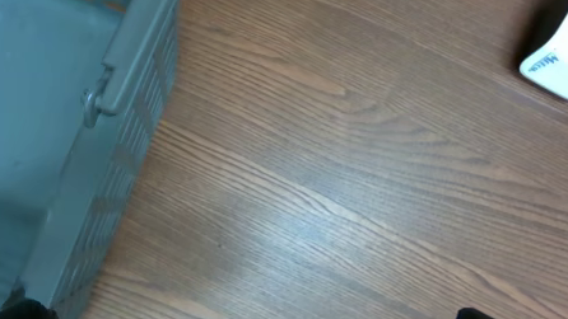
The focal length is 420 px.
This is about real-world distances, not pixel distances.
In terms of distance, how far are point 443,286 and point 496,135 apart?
0.186 metres

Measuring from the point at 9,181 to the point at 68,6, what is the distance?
0.198m

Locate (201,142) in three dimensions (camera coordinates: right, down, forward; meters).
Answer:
(-0.090, -0.018, 0.449)

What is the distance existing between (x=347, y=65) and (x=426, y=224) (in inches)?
7.92

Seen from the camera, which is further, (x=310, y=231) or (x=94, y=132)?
(x=310, y=231)

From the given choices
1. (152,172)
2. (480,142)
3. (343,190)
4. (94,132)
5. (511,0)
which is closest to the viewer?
(94,132)

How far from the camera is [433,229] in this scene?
47.4 cm

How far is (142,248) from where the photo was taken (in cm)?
42.3

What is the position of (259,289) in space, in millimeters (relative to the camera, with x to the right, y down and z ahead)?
(-27, 139, 435)

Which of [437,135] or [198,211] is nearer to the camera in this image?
[198,211]

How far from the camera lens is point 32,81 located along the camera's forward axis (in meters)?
0.422

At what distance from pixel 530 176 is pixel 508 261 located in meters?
0.103

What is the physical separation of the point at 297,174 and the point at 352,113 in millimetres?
95

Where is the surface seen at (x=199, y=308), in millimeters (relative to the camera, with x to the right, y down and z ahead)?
(-90, 157, 423)

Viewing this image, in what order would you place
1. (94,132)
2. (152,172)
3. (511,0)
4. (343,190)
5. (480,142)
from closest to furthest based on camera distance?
(94,132)
(152,172)
(343,190)
(480,142)
(511,0)

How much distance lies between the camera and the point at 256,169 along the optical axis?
1.488ft

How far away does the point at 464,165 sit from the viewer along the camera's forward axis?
49.1 centimetres

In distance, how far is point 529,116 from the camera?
513 millimetres

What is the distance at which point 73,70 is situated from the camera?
16.94 inches

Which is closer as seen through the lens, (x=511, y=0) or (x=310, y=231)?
(x=310, y=231)

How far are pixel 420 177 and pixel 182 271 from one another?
28.4 cm

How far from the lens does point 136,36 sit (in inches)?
7.70

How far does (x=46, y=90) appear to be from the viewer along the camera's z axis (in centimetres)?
42.3
